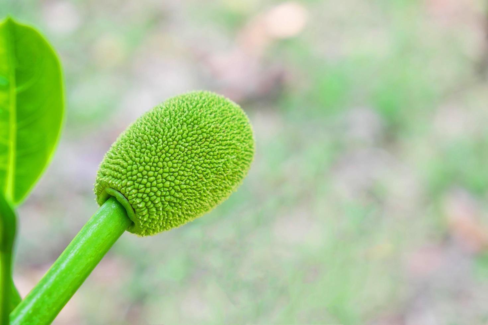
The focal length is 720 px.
1. Would you mind estimating how wide the leaf midrib is (centimeters)?
0.2 cm
2. Can you estimate how wide the young jackfruit actually is?
Options: 1.5 cm | 2.4 cm | 3.9 cm | 0.9 cm
3.9 cm
3. What would a ruler say the young jackfruit is, lengthwise?
Options: 11.3 cm | 21.9 cm | 5.8 cm | 3.0 cm
5.8 cm
4. need distance the young jackfruit at 176,161 to the leaf midrib at 11,111
Options: 2.1 cm | 7.2 cm | 3.2 cm | 4.8 cm
7.2 cm
5. I want to know how far the young jackfruit is from the camera.
Options: 11.7 cm | 24.2 cm | 2.8 cm | 5.7 cm
24.2 cm
